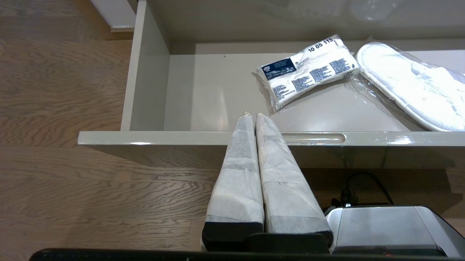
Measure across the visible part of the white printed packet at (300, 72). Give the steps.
Actual size ≈ 19.6 cm
Edges: (266, 89), (348, 49)
Apparent size = √((348 − 266)² + (89 − 49)²) = 91 px
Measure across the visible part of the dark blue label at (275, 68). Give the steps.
Actual size ≈ 6.8 cm
Edges: (264, 73), (293, 63)
Apparent size = √((293 − 264)² + (73 − 63)²) = 31 px
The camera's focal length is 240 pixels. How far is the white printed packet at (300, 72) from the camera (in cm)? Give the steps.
Depth = focal length × actual size ÷ apparent size = 240 × 19.6 ÷ 91 = 51.7 cm
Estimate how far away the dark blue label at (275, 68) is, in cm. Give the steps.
Depth = focal length × actual size ÷ apparent size = 240 × 6.8 ÷ 31 = 52.6 cm
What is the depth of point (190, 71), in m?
0.570
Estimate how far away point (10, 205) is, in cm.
92.4
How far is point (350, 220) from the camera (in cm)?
59.5
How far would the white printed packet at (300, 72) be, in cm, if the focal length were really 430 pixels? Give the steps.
Depth = focal length × actual size ÷ apparent size = 430 × 19.6 ÷ 91 = 92.6 cm
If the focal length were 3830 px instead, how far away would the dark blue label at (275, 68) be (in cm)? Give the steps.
Depth = focal length × actual size ÷ apparent size = 3830 × 6.8 ÷ 31 = 840.1 cm
